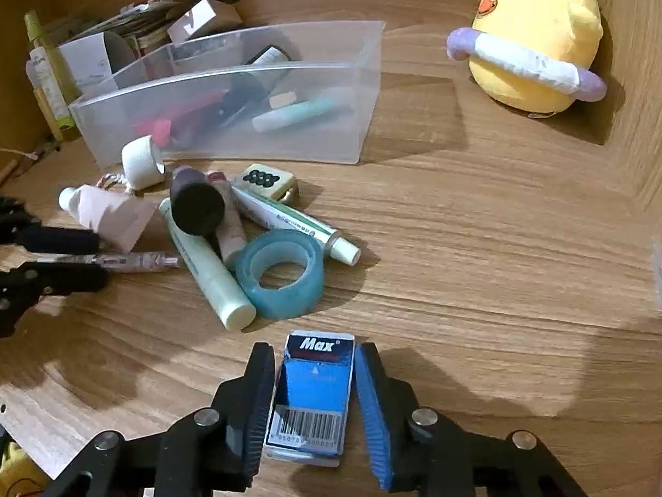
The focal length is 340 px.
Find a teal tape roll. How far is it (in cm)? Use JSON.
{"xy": [270, 248], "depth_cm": 15.7}
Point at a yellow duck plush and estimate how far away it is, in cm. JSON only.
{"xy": [532, 38], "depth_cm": 17.2}
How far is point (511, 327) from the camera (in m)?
0.129
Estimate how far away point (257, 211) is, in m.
0.176
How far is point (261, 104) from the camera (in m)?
0.194
